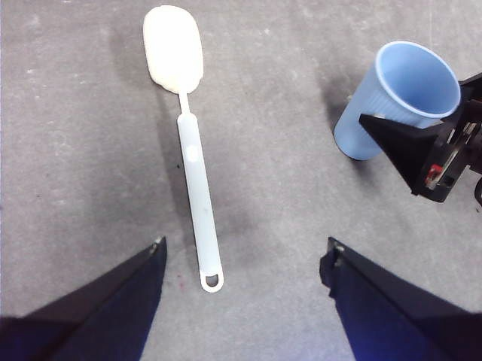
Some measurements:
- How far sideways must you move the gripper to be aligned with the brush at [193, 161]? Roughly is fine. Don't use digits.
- Two inches left.
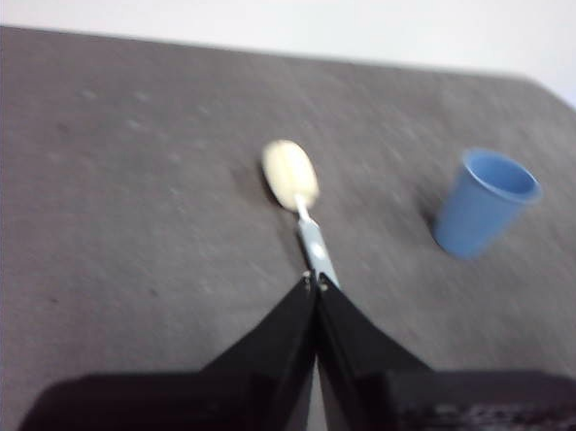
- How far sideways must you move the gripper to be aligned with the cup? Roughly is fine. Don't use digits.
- Seven inches right.
